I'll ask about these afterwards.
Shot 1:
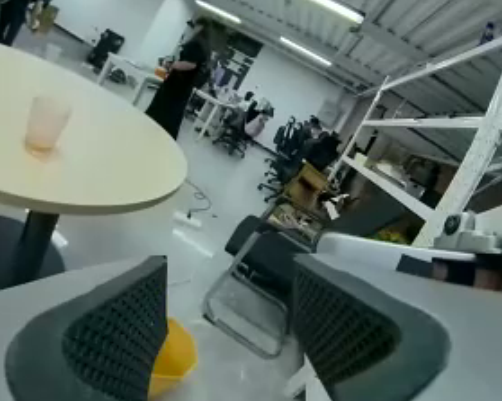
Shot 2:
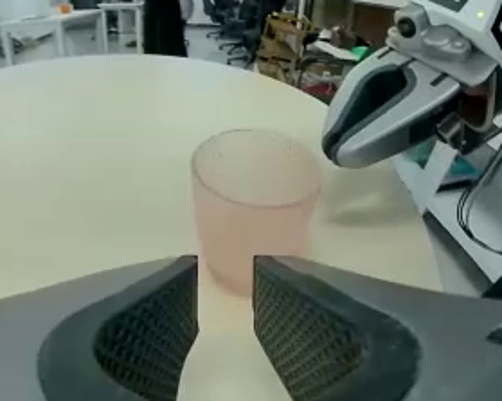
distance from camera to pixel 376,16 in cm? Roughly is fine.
About 204 cm

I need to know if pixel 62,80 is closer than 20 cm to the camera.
Nope

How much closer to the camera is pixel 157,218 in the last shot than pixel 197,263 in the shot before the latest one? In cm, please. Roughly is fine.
153 cm

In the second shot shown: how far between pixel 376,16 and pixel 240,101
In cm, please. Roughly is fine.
About 248 cm

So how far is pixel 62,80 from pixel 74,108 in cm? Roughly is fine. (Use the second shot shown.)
About 19 cm

